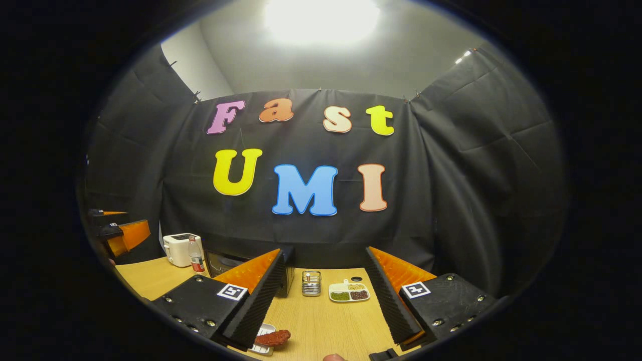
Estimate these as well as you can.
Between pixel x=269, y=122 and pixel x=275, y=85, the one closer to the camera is pixel x=269, y=122.
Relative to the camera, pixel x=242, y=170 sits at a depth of thirty-three inches.
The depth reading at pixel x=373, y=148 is thirty-six inches.
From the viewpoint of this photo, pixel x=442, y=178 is twenty-nine inches away.
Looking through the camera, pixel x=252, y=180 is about thirty-two inches away.
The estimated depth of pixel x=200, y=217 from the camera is thirty inches.
